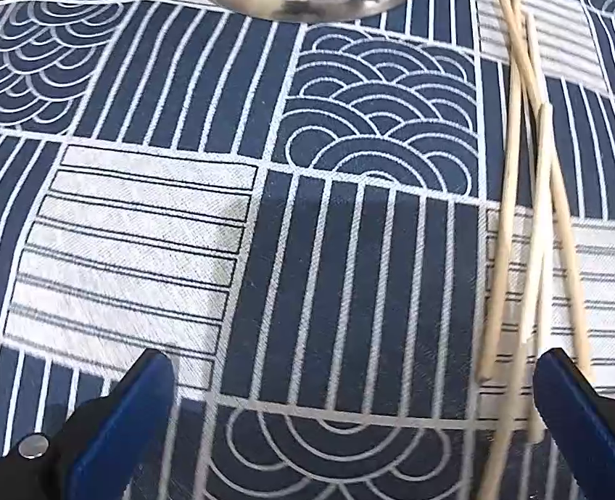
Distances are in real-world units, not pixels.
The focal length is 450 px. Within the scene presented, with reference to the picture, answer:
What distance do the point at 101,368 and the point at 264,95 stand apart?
10.6cm

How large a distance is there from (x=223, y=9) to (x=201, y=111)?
5.5 centimetres

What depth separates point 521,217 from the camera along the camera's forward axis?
144 mm

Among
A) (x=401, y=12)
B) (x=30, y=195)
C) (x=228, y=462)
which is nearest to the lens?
(x=228, y=462)

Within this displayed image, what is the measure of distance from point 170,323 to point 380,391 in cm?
6.4

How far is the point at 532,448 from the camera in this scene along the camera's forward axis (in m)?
0.118

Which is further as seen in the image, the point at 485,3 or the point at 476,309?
the point at 485,3

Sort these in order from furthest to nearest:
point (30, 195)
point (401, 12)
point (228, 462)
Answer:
point (401, 12) > point (30, 195) > point (228, 462)

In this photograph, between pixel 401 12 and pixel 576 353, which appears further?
pixel 401 12

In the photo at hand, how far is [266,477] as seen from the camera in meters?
0.113

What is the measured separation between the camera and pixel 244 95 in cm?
15.2

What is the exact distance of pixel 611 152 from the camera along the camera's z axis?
0.520 feet

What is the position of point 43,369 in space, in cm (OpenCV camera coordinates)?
(-8.2, 3.7, 11.7)

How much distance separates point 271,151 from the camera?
0.146 m

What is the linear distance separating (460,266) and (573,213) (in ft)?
0.182

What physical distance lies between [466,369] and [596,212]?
0.084 metres

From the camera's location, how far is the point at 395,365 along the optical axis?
0.412 ft

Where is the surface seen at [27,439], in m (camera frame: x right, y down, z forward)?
(-0.057, 0.038, 0.071)

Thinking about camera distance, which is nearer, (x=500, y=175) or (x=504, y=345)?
(x=504, y=345)

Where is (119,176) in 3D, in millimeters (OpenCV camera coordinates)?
(-63, -24, 139)

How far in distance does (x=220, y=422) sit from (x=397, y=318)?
60 mm

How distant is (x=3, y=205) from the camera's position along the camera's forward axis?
0.434 feet

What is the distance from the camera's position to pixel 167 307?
126 mm
